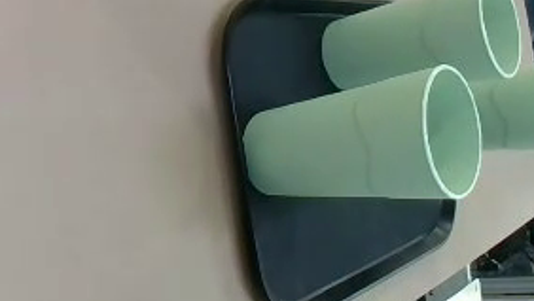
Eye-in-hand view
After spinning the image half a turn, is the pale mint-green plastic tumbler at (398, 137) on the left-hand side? yes
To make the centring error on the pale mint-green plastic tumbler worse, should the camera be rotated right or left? left
